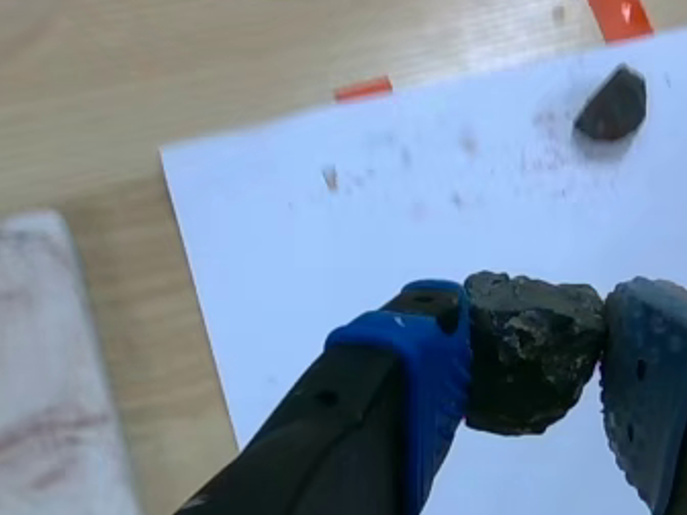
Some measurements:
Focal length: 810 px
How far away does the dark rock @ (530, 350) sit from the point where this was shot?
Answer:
14 cm
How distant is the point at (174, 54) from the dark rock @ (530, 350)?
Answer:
19 cm
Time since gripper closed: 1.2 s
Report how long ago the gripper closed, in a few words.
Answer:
1.2 seconds ago
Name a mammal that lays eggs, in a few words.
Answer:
The platypus
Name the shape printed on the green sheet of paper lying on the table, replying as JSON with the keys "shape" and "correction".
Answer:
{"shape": null, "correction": "The sheet is white, not green, and no printed shape is visible on it."}
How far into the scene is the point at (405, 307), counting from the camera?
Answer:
13 cm
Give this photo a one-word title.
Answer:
Rocks
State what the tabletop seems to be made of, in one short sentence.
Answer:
It seems to be made of light wood or a wood-look laminate.
